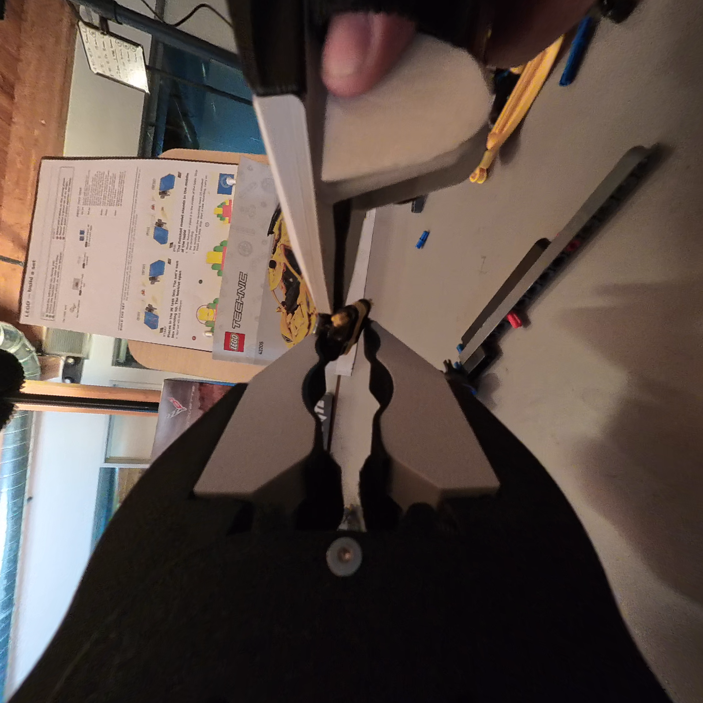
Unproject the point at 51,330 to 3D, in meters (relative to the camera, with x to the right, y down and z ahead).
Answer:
(-3.185, -0.227, 3.127)

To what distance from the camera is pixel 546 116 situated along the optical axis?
0.509 feet

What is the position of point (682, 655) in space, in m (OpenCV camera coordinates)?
(0.094, 0.087, 0.084)

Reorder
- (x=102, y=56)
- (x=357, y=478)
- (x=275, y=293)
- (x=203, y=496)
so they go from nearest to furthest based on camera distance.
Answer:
(x=203, y=496) → (x=357, y=478) → (x=275, y=293) → (x=102, y=56)

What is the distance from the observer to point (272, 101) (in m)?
0.07

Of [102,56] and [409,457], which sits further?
[102,56]

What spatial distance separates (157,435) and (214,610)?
0.48 m

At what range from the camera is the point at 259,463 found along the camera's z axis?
69mm

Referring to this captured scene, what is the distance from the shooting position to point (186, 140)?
3.86 metres

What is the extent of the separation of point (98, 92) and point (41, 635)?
590.2 centimetres

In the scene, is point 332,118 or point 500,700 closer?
point 500,700

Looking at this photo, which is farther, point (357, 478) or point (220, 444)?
point (357, 478)

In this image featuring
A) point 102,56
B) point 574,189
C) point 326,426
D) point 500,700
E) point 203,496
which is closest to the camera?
point 500,700

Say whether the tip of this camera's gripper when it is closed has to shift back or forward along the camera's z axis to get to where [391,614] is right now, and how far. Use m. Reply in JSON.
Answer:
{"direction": "back", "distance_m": 0.109}

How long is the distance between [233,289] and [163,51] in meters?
4.91

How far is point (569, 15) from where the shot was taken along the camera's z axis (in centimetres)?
8.6

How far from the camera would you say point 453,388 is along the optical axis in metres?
0.09

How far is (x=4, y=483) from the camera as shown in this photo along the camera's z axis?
239.4cm

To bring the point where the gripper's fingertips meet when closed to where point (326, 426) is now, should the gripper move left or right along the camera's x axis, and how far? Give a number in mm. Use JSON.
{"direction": "left", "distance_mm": 42}

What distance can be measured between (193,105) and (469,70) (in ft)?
16.76

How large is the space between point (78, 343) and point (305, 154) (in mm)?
4327

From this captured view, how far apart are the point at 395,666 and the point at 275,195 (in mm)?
455

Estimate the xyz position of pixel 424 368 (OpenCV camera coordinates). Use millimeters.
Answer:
(25, 6, 101)

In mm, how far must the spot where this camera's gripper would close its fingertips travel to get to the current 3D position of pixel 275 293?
274

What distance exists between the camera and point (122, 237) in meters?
0.47

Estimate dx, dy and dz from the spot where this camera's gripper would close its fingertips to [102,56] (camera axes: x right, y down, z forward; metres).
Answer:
(-1.529, -1.795, 1.657)

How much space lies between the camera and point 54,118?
2959 millimetres
